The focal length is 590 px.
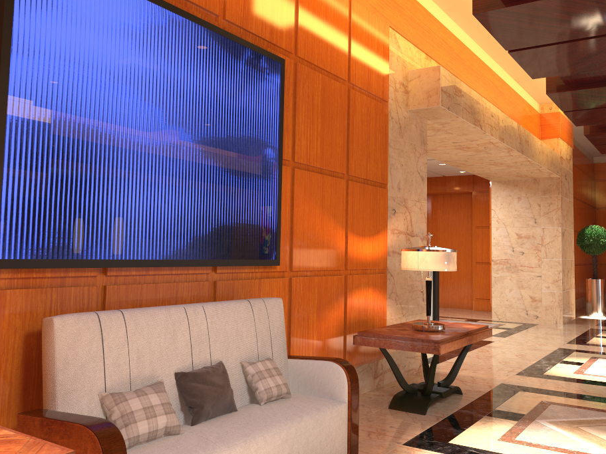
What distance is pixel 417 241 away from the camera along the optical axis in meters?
6.27

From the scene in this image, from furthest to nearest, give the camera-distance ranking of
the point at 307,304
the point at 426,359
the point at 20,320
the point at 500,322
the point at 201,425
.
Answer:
1. the point at 500,322
2. the point at 426,359
3. the point at 307,304
4. the point at 201,425
5. the point at 20,320

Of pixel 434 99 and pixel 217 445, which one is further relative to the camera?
pixel 434 99

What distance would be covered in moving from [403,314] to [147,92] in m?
3.75

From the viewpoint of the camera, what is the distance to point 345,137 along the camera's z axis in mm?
4933

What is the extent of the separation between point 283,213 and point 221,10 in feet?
4.67

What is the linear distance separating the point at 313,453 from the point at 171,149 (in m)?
1.79

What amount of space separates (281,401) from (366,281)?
6.88 ft

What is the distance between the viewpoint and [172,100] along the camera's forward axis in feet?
10.7

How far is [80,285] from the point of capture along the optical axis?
2861 millimetres

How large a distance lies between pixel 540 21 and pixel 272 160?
2.85 metres

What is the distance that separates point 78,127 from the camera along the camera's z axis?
9.05 feet

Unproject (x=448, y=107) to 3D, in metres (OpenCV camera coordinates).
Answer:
(1.53, -1.25, 6.11)

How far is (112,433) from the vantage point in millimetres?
2158

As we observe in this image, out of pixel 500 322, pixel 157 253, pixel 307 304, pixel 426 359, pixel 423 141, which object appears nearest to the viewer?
pixel 157 253

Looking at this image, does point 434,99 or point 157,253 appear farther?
point 434,99

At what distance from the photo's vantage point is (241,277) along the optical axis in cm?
384

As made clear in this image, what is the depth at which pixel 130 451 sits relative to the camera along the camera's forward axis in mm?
2471

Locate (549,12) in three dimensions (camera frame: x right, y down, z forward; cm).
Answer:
(208, -181, 485)

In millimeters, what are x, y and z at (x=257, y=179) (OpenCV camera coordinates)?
(-301, -311, 3865)

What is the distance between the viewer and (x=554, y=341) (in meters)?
8.62

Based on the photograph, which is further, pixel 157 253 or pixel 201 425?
pixel 157 253

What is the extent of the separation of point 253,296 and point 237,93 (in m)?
1.32
